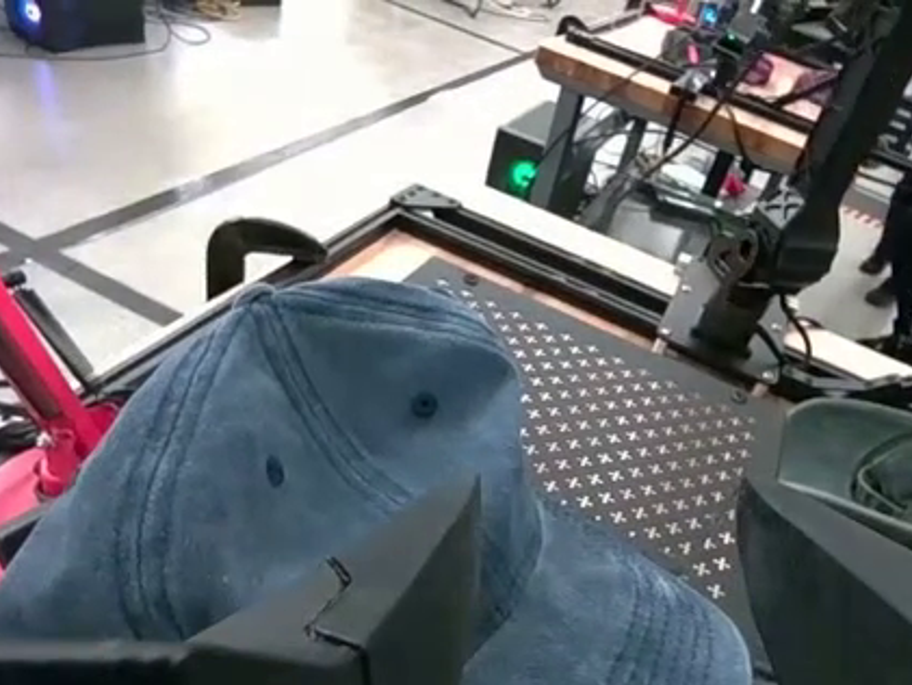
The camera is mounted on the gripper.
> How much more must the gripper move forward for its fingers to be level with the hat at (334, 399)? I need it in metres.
In the pointing direction, the distance still to close between the jaws and the hat at (334, 399) is 0.119 m.
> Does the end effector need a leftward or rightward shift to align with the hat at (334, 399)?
Relative to the gripper, the hat at (334, 399) is on the left.
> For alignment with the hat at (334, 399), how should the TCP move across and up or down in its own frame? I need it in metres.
Aligning the claw with the hat at (334, 399) in gripper coordinates takes 0.080 m to the left and 0.024 m down.
